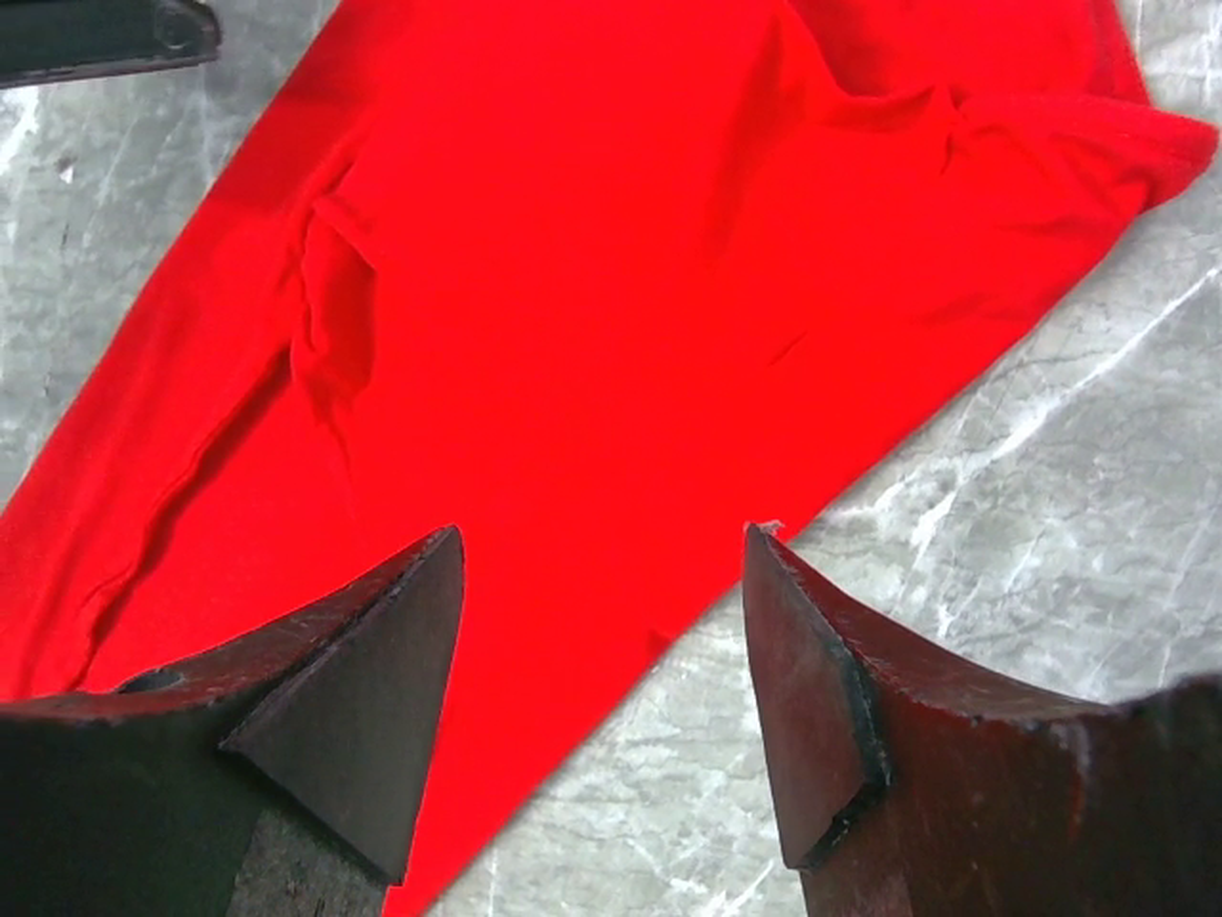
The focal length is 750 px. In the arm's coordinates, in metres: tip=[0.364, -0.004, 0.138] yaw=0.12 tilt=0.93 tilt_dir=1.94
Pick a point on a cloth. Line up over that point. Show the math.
Cloth: at (592, 285)
Going straight down, the gripper lands at: (725, 512)
Gap right in the image ≈ -0.047 m
Gap up in the image ≈ 0.082 m
Image right, in the arm's axes = (cos(yaw), sin(yaw)) = (cos(0.12), sin(0.12)) = (0.993, 0.120)
Image up, in the arm's axes = (-sin(yaw), cos(yaw)) = (-0.120, 0.993)
Move = gap right · image right + gap up · image up = -0.047 · (0.993, 0.120) + 0.082 · (-0.120, 0.993) = (-0.057, 0.076) m
Target = tip + move = (0.364, -0.004) + (-0.057, 0.076) = (0.307, 0.072) m
Distance to move = √((-0.057)² + 0.076²) = 0.095 m
Lined up before moving (within 0.02 m)? 0.095 ≥ 0.02, so no
